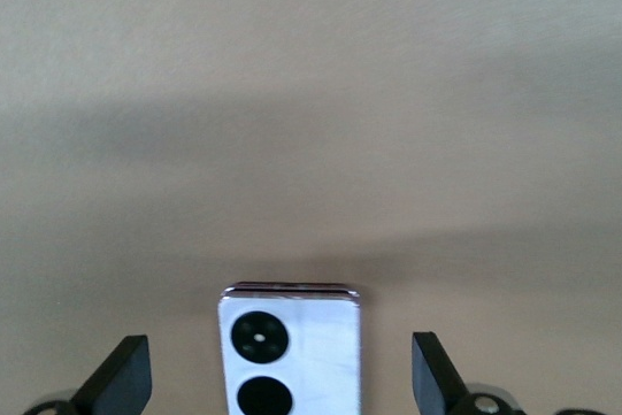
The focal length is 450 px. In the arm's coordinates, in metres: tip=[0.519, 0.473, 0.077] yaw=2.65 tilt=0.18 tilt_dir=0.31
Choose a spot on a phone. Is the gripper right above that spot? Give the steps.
Phone: pixel (291, 344)
Spot straight below the gripper: (306, 259)
Error right in the picture ≈ -0.006 m
Error up in the picture ≈ -0.041 m
Picture right, in the arm's axes = (cos(yaw), sin(yaw)) = (cos(2.65), sin(2.65)) = (-0.882, 0.472)
Picture up, in the arm's axes = (-sin(yaw), cos(yaw)) = (-0.472, -0.882)
Move = error right · picture right + error up · picture up = -0.006 · (-0.882, 0.472) + (-0.041) · (-0.472, -0.882) = (0.025, 0.033) m
Goal = tip + move = (0.519, 0.473) + (0.025, 0.033) = (0.544, 0.506) m
Length of the move = √(0.025² + 0.033²) = 0.041 m
Lined up (within 0.02 m)? 0.041 ≥ 0.02, so no
